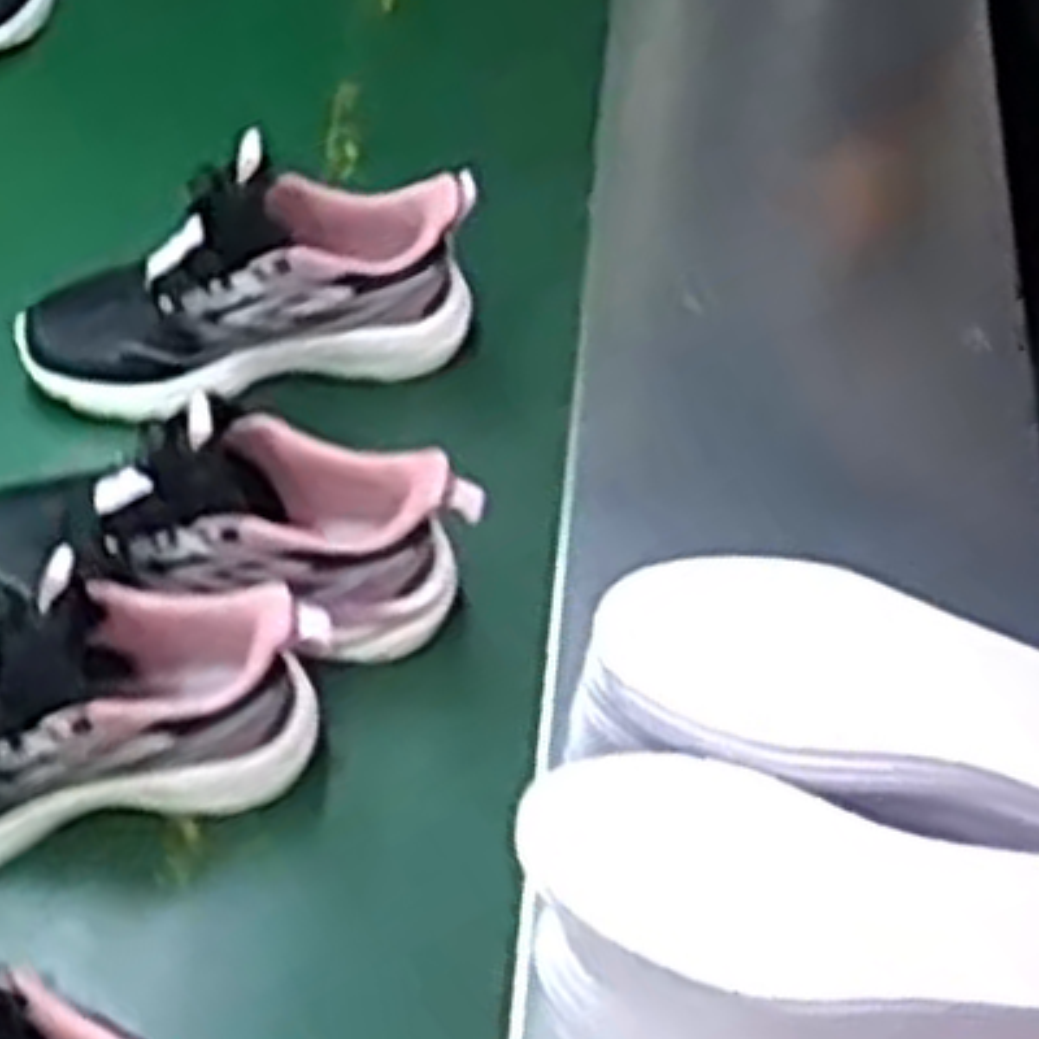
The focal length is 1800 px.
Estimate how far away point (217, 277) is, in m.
0.912
